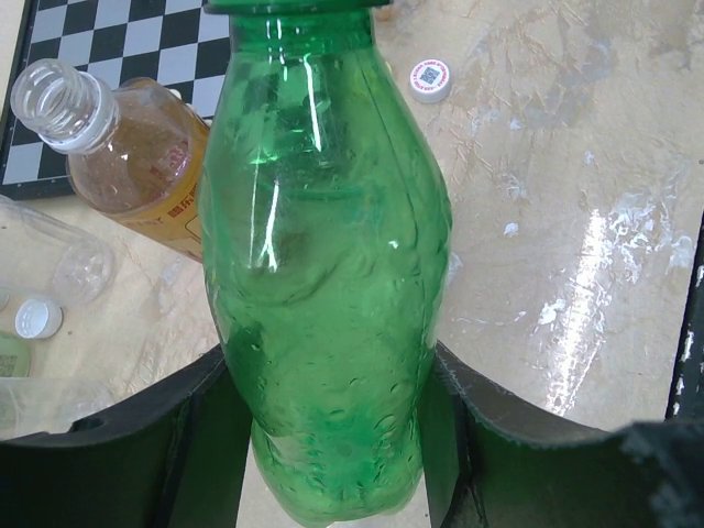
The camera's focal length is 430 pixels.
the spot at (550, 64) to the spot at (252, 29) straight line (mm) ... 301
lens-to-spot at (550, 64) distance (mm) ... 303
depth of the spot at (631, 400) (mm) ... 246
depth reading for the spot at (548, 155) (mm) ... 289
depth at the spot at (325, 193) (mm) ... 74
the spot at (473, 331) camera distance (mm) ... 274
Distance (the spot at (548, 155), the spot at (325, 193)) (mm) ... 261
nearest pick (the spot at (591, 400), the spot at (252, 29)) ... spot at (252, 29)
